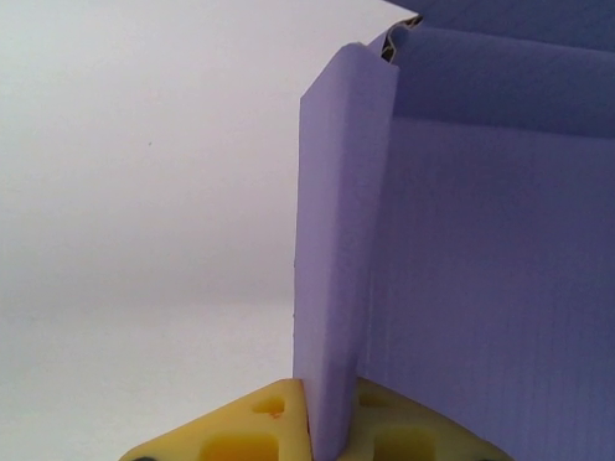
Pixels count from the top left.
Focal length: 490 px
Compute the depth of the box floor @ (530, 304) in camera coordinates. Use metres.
It's roughly 0.178 metres from the lens.
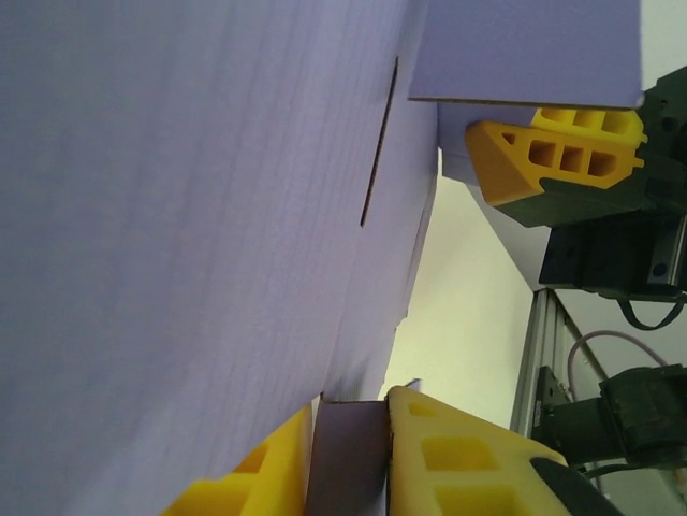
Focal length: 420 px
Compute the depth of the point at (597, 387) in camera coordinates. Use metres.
It's roughly 0.721 metres from the lens.
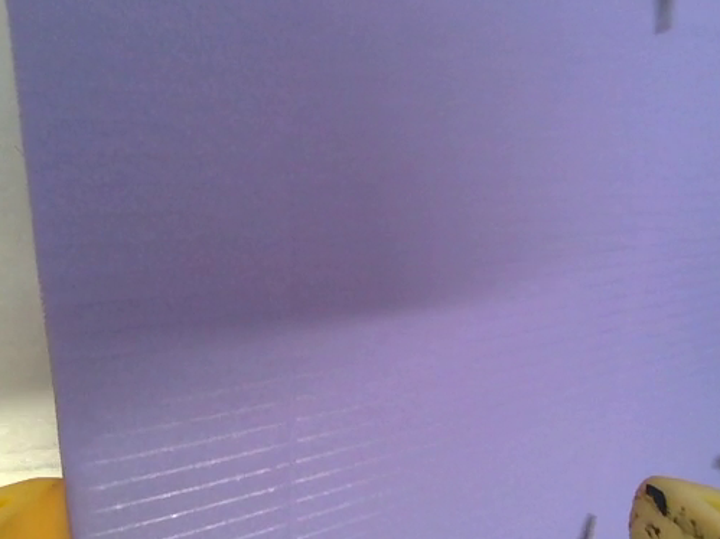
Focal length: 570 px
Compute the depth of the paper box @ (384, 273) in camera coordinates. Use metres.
It's roughly 0.138 metres from the lens.
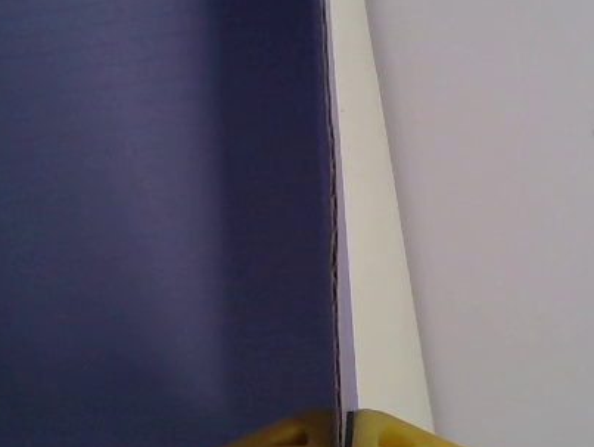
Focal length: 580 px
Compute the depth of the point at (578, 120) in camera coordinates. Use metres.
It's roughly 0.451 metres from the lens.
